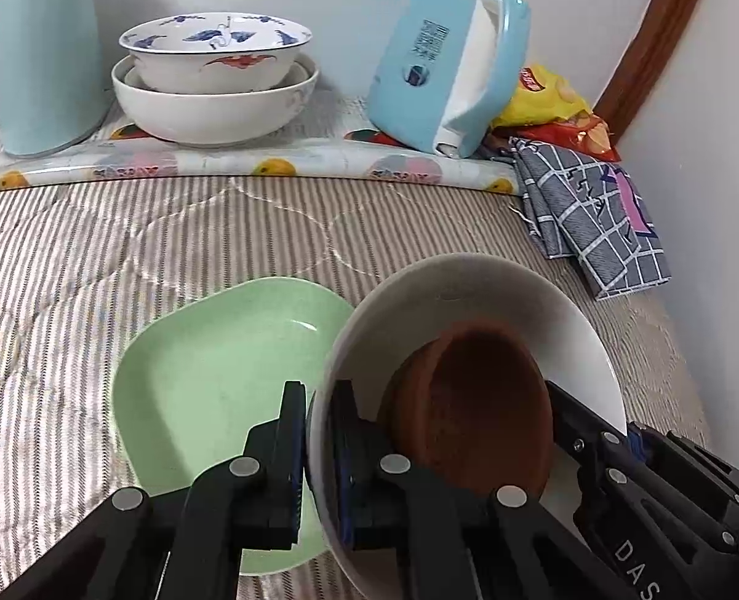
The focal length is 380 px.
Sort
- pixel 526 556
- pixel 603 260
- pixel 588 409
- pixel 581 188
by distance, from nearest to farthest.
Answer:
pixel 526 556
pixel 588 409
pixel 603 260
pixel 581 188

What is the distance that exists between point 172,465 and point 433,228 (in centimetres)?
28.3

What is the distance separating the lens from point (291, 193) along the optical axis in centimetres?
30.9

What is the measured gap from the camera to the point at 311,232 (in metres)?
0.292

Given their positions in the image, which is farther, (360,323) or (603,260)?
(603,260)

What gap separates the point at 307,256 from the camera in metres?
0.278

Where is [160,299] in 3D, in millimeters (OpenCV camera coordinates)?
(-137, 0, 222)

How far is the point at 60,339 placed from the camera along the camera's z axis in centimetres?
18.1

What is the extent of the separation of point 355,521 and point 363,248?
24.8 cm

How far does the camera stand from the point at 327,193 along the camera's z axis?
0.321 metres

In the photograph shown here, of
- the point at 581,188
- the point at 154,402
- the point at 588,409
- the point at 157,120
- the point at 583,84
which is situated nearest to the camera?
the point at 588,409

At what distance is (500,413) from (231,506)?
0.343ft

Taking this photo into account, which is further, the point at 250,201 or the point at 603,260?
the point at 603,260

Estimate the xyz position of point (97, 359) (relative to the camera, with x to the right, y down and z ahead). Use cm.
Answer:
(-16.4, 3.8, 18.5)

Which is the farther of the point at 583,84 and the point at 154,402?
the point at 583,84

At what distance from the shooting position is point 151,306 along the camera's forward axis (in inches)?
8.55

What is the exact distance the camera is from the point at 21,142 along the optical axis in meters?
0.220

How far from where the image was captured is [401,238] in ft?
1.050

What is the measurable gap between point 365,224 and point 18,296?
0.284 m

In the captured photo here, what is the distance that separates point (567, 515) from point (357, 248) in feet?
0.780

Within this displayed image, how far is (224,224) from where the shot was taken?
0.885 feet

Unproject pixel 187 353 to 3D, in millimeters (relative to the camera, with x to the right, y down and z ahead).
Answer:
(-100, 30, 191)

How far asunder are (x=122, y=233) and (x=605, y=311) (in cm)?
47.8
